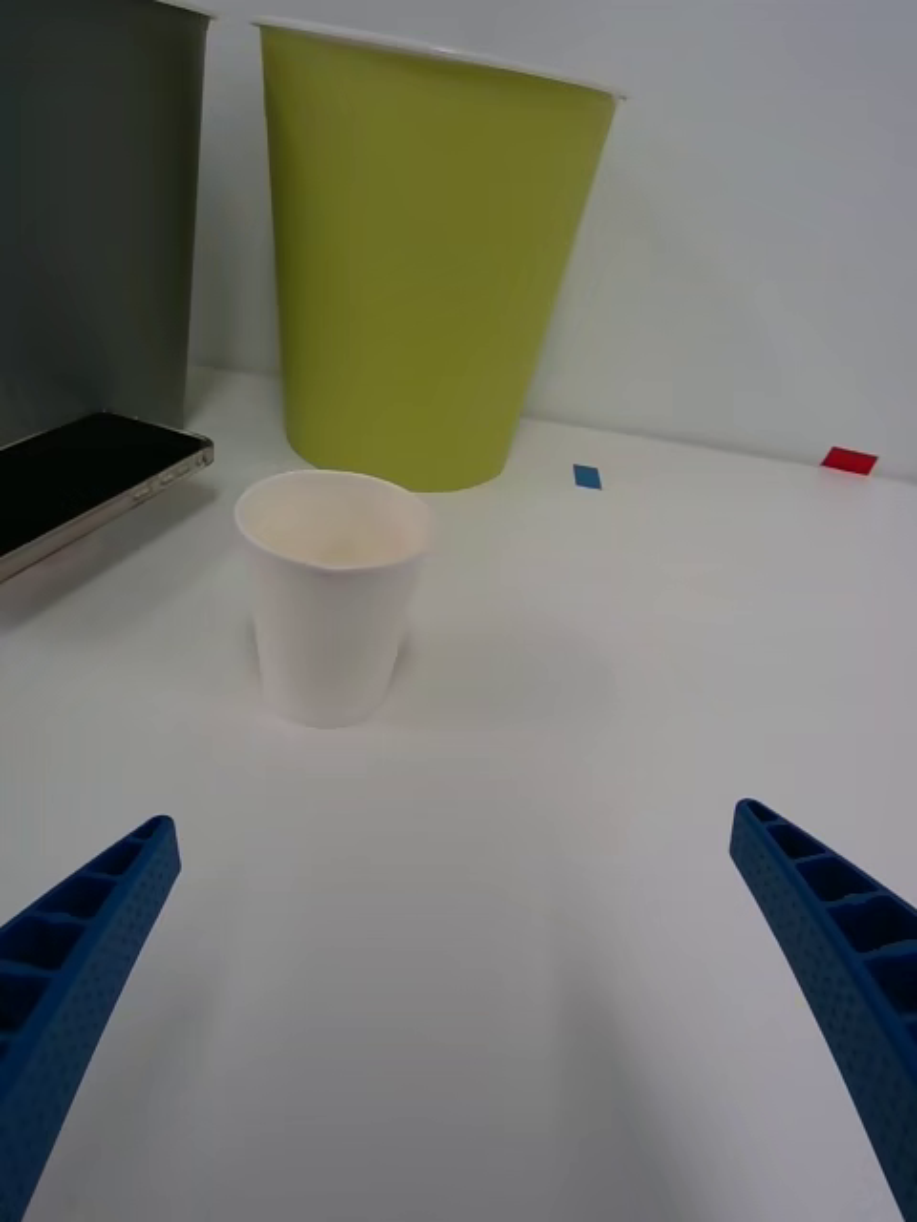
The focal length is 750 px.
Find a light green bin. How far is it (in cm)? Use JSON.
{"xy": [421, 243], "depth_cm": 38.4}
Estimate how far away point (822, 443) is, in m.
0.63
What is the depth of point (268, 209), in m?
0.54
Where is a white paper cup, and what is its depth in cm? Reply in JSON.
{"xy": [333, 579], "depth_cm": 24.7}
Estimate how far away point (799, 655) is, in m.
0.40
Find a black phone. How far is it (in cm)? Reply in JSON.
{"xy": [52, 489], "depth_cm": 34.1}
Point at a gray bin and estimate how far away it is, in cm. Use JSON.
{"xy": [100, 134], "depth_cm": 34.7}
